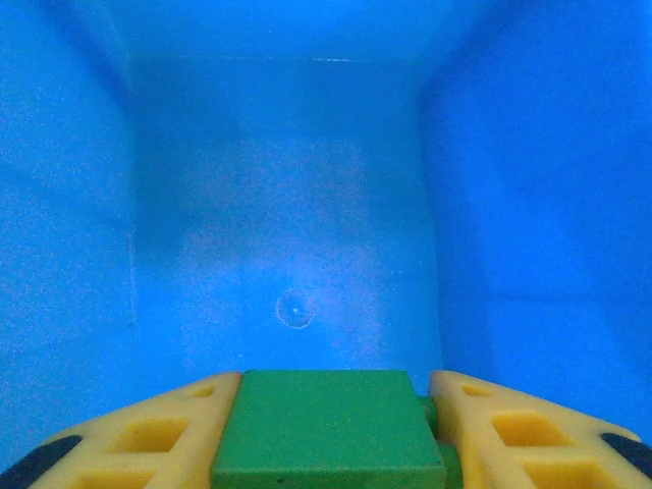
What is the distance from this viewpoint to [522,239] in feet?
0.411

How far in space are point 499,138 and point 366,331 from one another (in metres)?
0.091

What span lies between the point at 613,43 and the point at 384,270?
0.358ft

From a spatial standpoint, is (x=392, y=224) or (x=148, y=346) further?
(x=392, y=224)

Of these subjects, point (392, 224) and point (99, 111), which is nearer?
point (99, 111)

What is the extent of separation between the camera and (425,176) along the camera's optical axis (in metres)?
0.181

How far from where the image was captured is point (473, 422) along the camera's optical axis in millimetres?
67

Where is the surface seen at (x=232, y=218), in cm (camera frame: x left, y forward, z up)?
(4.0, 16.5, 1.1)

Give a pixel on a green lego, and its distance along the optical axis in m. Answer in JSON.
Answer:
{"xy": [326, 423], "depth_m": 0.072}

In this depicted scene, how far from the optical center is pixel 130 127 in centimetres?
15.7

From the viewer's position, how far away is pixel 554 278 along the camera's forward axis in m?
0.112

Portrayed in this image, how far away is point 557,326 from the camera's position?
0.366 feet

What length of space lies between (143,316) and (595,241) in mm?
152

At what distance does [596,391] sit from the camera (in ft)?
0.327

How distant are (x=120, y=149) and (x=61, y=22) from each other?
0.046 metres

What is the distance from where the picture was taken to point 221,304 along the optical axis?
0.161 meters

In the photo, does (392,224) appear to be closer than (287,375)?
No

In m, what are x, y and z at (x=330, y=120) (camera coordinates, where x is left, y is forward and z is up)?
(0.000, 0.176, 0.055)
